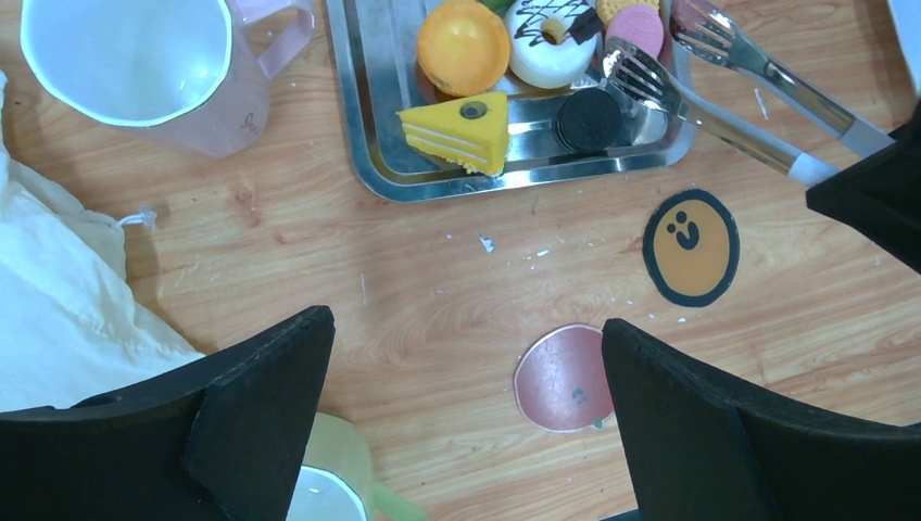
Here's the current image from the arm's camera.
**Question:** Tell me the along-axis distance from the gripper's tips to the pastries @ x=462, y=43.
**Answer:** About 22.7 centimeters.

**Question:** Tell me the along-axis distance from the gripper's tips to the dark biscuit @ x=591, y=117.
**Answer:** About 22.0 centimeters.

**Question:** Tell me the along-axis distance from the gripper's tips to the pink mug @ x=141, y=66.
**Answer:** About 17.6 centimeters.

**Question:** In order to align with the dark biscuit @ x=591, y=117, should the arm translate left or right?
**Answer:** Right, as far as I can tell.

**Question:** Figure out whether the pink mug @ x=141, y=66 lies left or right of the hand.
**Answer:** Looks like left.

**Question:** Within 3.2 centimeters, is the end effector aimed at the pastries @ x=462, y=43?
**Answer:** yes

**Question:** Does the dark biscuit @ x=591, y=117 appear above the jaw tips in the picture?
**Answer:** Yes.

